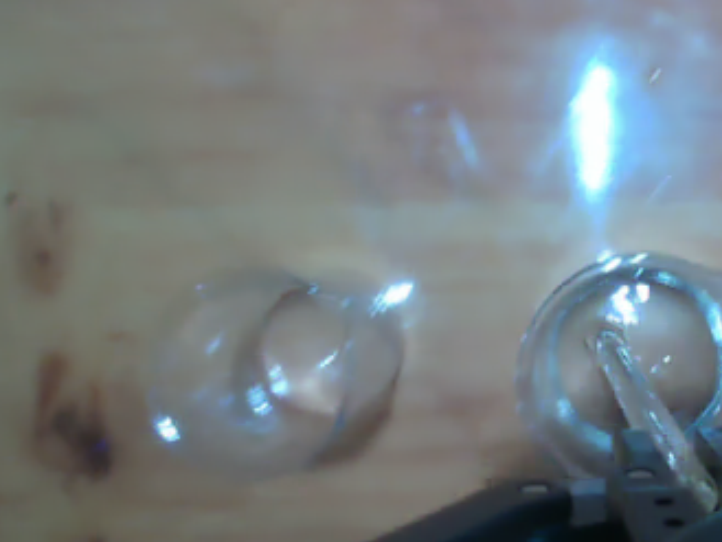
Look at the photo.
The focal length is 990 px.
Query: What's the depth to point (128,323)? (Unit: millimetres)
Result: 459
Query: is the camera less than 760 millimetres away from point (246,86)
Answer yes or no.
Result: yes
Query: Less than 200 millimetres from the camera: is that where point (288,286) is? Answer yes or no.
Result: no
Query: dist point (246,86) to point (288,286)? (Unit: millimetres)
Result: 89
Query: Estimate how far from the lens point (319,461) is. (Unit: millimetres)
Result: 439
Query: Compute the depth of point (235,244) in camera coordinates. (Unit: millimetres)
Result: 447
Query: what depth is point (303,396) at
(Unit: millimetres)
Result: 440
